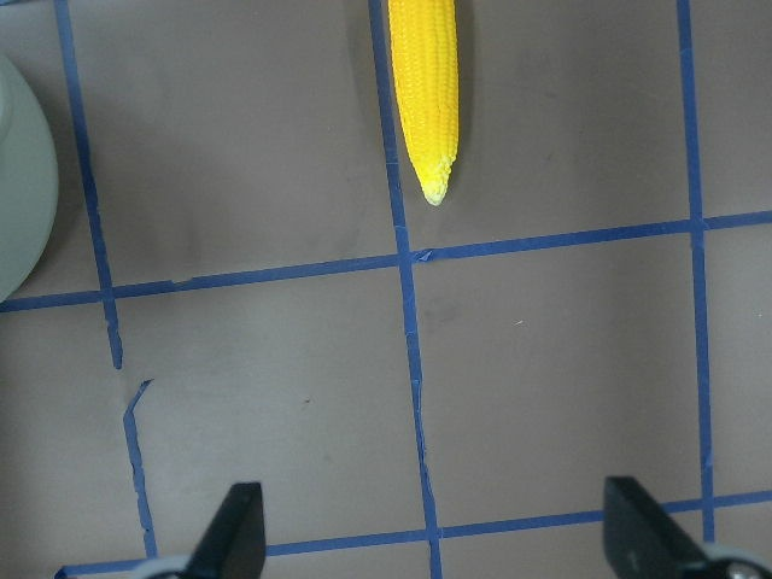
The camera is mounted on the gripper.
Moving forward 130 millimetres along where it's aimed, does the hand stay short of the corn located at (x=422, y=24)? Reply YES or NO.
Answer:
YES.
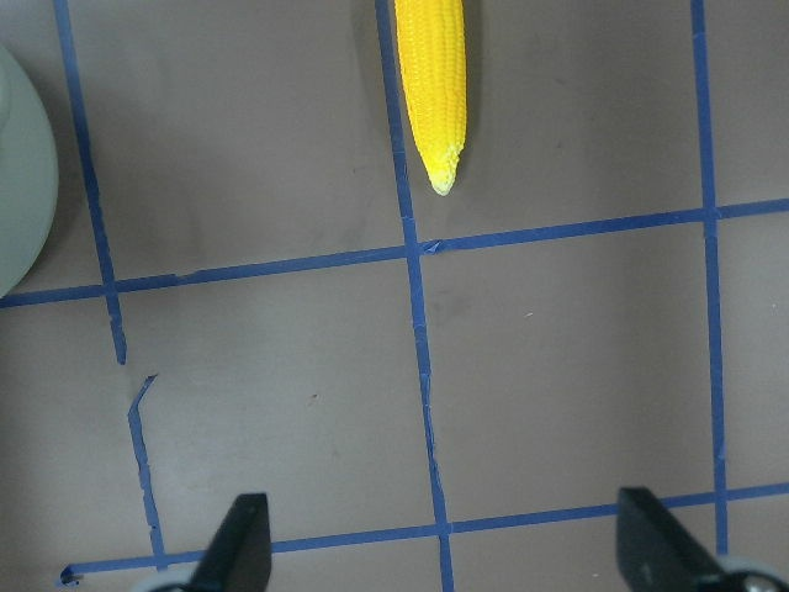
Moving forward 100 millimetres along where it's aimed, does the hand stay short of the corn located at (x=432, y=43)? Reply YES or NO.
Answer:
YES.
